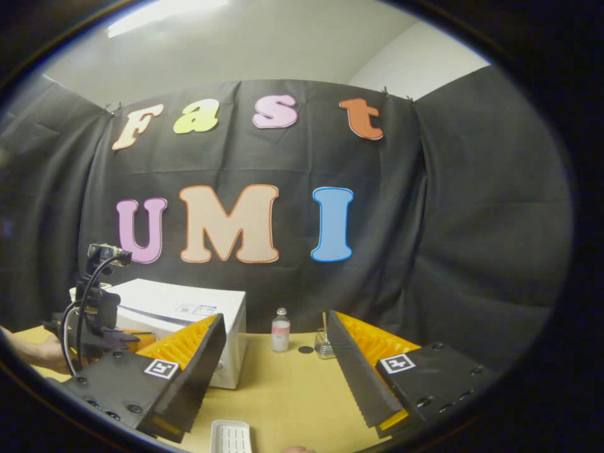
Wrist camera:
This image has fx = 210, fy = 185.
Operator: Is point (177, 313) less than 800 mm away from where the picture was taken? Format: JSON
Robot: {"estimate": true}
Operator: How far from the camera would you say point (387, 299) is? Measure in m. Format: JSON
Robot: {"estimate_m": 0.754}
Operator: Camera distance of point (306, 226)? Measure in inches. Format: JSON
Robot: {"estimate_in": 28.0}
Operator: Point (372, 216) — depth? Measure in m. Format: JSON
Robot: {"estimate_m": 0.754}
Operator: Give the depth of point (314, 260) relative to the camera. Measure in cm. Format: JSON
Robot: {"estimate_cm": 71.4}
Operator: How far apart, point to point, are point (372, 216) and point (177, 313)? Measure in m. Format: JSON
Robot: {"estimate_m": 0.737}
